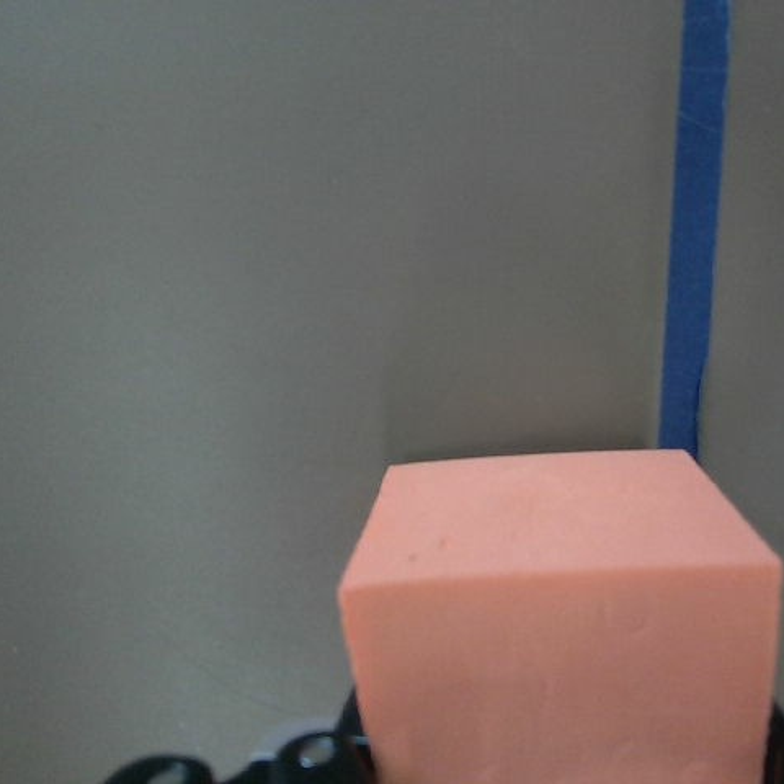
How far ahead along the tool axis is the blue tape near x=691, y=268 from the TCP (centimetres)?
1.1
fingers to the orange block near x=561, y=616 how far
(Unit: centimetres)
5.9
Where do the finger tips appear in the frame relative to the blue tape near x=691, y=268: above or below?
below
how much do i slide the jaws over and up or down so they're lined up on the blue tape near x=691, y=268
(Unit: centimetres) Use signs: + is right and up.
3.1, 8.4
